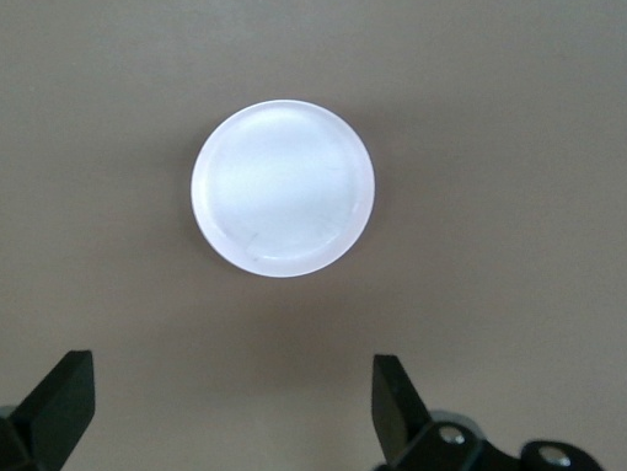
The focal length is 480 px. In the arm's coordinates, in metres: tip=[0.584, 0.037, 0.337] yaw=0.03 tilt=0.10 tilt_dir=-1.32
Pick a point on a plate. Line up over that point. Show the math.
Plate: at (283, 175)
Spot straight below the gripper: (247, 179)
Error right in the image: about 0.038 m
Error up in the image: about 0.004 m
Image right, in the arm's axes = (cos(yaw), sin(yaw)) = (cos(0.03), sin(0.03)) = (1.000, 0.030)
Image up, in the arm's axes = (-sin(yaw), cos(yaw)) = (-0.030, 1.000)
Move = error right * image right + error up * image up = 0.038 * (1.000, 0.030) + 0.004 * (-0.030, 1.000) = (0.038, 0.005) m
New position = tip + move = (0.584, 0.037) + (0.038, 0.005) = (0.622, 0.042) m
Length of the move = sqrt(0.038^2 + 0.005^2) = 0.038 m
Lined up before moving (within 0.02 m)? 0.038 >= 0.02, so no
